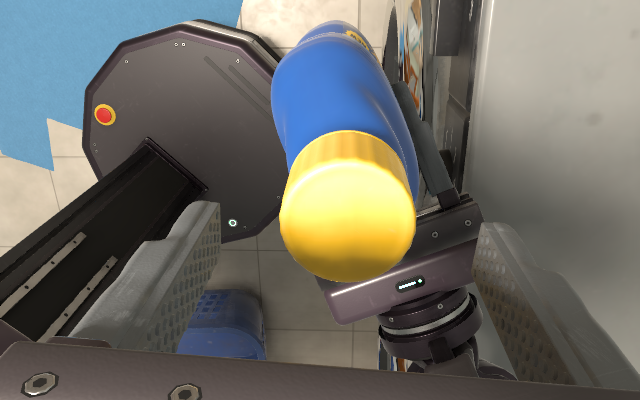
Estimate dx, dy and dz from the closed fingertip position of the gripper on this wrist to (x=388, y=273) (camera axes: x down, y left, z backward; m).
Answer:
(0.033, -0.034, -0.139)

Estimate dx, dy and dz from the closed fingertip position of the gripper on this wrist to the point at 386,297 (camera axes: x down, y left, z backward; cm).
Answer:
(4.9, -3.3, -14.1)

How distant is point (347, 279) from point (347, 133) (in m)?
0.06

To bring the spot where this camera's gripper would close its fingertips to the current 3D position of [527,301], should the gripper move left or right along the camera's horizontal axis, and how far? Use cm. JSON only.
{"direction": "right", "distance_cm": 4.2}

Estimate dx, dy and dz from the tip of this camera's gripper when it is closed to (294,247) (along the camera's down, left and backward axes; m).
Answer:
(0.004, 0.019, -0.010)

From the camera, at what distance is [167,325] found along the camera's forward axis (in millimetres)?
112

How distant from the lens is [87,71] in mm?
1292

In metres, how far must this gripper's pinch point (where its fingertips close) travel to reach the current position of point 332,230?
0.009

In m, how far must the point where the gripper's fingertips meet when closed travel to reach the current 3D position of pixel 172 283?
0.07

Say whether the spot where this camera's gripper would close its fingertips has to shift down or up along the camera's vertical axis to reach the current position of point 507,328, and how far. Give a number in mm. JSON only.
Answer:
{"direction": "down", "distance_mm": 21}

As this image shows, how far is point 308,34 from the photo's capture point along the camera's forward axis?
33.8 centimetres

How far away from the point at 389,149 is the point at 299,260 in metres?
0.06

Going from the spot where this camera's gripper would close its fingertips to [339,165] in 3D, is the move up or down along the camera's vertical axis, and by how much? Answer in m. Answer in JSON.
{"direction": "up", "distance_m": 0.024}

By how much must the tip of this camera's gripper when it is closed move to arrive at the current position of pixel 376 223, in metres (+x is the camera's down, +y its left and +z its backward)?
(-0.005, -0.010, -0.005)

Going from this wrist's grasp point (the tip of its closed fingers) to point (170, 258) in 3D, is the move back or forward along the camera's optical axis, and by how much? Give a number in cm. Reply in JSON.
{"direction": "back", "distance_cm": 3.9}

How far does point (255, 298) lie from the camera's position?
1550 millimetres

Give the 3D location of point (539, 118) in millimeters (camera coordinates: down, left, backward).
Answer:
(-74, -200, -439)

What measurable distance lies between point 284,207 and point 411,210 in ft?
0.14

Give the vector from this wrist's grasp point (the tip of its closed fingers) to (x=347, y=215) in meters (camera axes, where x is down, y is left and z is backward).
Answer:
(-0.007, 0.000, -0.004)

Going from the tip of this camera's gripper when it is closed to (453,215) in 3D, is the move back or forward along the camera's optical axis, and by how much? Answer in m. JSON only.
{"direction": "forward", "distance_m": 0.127}
